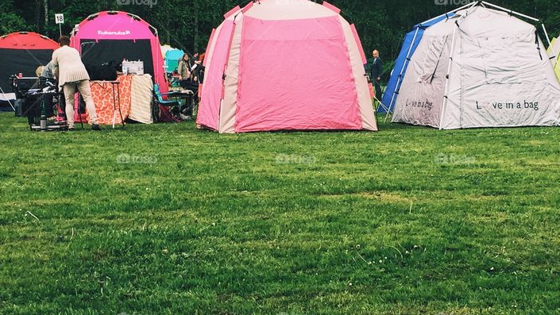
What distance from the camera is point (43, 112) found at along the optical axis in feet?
54.0

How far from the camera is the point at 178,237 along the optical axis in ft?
21.1

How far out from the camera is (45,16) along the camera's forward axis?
43266 millimetres

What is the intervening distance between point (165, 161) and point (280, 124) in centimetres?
482

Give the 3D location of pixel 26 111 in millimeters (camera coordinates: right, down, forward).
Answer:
(-4842, -881, 17314)

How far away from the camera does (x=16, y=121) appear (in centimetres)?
1944

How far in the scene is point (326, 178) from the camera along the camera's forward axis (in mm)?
9398

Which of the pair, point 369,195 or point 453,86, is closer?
point 369,195

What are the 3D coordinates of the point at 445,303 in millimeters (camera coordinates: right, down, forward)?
(872, 771, 4804)

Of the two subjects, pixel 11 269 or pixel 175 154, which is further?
pixel 175 154

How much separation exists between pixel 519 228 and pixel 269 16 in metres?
10.0

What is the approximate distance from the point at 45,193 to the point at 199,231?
2.48 meters

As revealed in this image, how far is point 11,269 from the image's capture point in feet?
18.3

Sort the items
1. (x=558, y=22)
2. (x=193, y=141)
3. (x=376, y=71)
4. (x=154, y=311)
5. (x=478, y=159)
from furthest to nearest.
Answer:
(x=558, y=22) → (x=376, y=71) → (x=193, y=141) → (x=478, y=159) → (x=154, y=311)

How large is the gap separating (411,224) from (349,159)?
4273 mm

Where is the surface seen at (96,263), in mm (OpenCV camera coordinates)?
(-1154, 669, 5721)

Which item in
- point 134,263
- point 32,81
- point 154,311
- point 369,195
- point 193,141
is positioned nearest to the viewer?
point 154,311

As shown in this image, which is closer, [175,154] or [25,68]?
[175,154]

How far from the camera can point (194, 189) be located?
8674 mm

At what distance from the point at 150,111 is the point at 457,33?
21.1ft

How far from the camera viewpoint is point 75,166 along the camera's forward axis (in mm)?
10678

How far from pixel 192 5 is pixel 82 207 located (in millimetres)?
35986

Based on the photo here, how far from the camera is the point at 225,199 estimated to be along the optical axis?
316 inches
